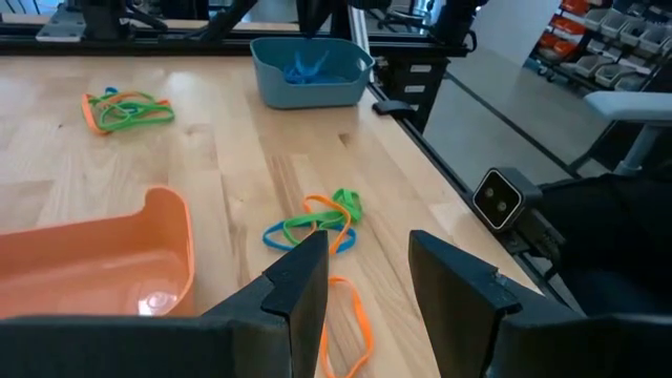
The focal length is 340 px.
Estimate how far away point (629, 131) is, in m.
1.981
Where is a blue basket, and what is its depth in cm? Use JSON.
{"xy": [349, 62], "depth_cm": 50.1}
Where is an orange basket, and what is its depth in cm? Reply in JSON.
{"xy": [103, 267], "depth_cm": 23.6}
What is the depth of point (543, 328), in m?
0.047
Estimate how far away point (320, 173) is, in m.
0.354
